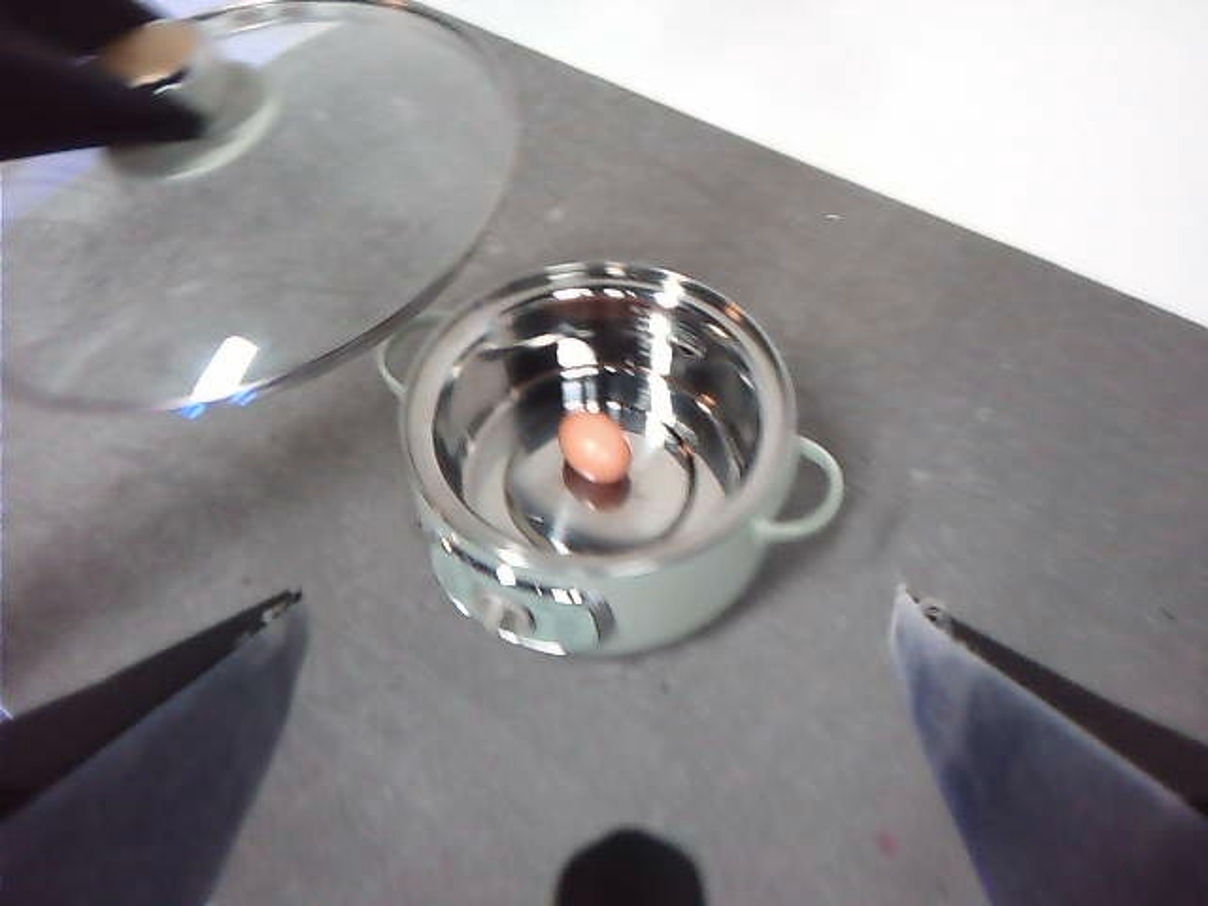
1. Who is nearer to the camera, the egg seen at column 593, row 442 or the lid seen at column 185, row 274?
The egg
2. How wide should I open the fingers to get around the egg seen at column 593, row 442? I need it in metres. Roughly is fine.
0.04 meters
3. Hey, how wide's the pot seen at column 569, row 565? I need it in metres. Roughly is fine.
0.23 meters
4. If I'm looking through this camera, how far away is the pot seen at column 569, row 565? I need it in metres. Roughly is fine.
0.46 meters
